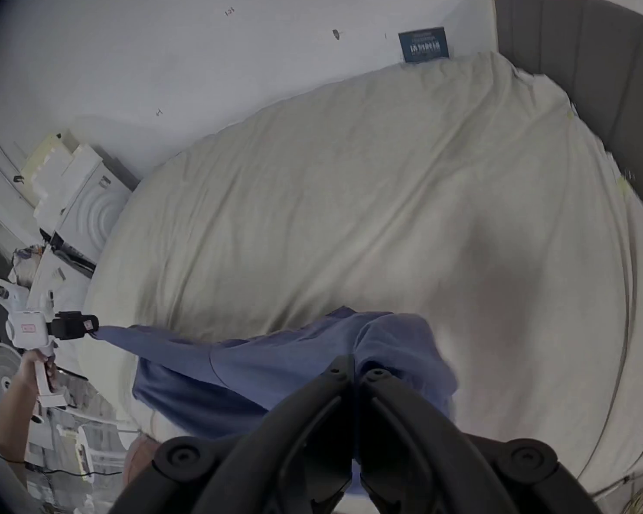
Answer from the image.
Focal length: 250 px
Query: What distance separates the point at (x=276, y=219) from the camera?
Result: 45.8 cm
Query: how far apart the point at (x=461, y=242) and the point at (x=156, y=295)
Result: 66.4 cm
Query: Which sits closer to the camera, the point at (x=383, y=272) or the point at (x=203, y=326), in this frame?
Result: the point at (x=383, y=272)
